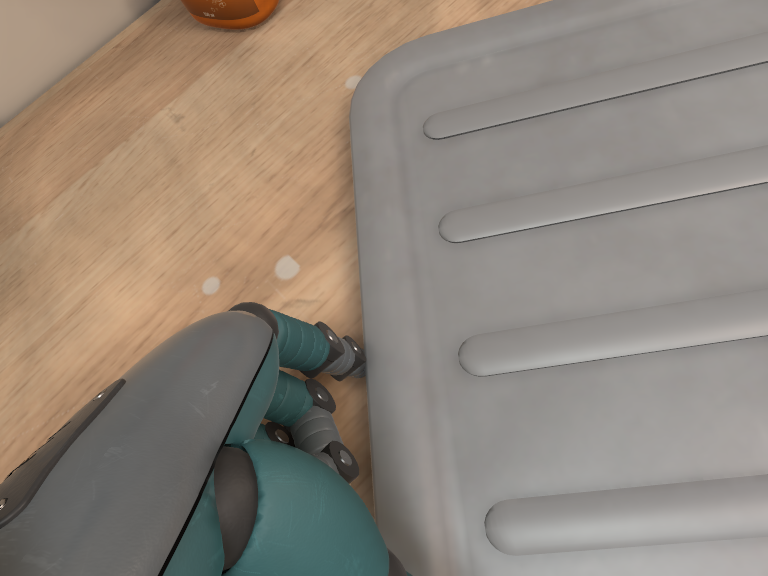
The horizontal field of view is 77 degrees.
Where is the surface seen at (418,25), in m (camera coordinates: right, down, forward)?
(0.023, -0.178, 0.327)

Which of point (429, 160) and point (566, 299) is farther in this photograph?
point (429, 160)

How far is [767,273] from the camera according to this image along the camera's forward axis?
0.619 feet

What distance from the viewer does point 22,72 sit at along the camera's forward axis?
0.391m

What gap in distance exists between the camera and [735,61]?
0.230 meters

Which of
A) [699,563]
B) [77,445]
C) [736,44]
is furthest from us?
[736,44]

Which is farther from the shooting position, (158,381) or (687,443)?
(687,443)

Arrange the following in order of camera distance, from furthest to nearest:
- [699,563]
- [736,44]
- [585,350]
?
[736,44]
[585,350]
[699,563]

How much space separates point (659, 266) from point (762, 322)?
0.040 meters

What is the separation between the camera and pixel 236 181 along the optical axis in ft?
1.008

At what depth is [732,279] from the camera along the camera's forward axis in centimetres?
19.1

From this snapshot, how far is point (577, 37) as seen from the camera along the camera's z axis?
0.263 metres

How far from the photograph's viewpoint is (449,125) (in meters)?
0.256

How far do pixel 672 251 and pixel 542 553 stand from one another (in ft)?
0.426

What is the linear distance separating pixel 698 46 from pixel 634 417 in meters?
0.191

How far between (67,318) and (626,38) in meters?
0.355

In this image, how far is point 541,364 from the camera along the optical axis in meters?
0.193

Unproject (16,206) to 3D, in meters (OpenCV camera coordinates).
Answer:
(-0.266, -0.059, 0.351)

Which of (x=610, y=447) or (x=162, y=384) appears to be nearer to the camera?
(x=162, y=384)

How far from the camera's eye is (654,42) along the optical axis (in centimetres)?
24.9

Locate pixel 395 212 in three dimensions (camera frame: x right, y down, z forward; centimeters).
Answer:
(0.6, -3.7, 23.9)
